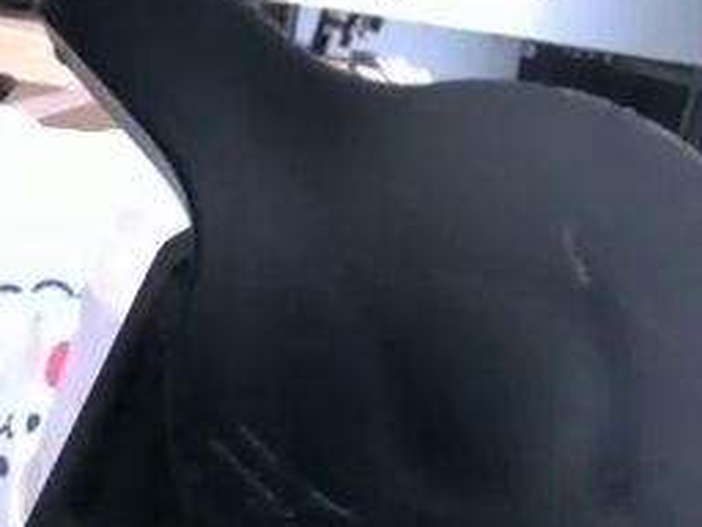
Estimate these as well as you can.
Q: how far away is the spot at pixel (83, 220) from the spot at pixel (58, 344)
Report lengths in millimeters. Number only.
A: 35
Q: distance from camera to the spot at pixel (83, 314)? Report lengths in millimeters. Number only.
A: 232
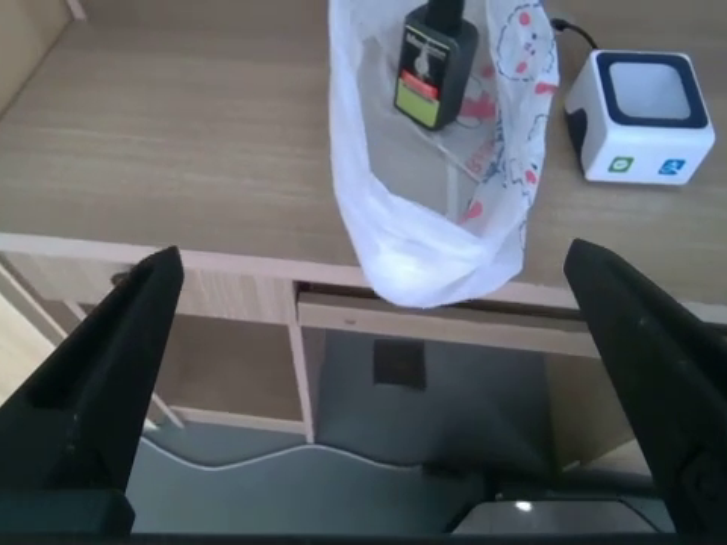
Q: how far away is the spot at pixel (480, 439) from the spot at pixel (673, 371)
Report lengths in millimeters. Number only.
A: 1024
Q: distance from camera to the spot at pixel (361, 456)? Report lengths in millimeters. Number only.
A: 1004
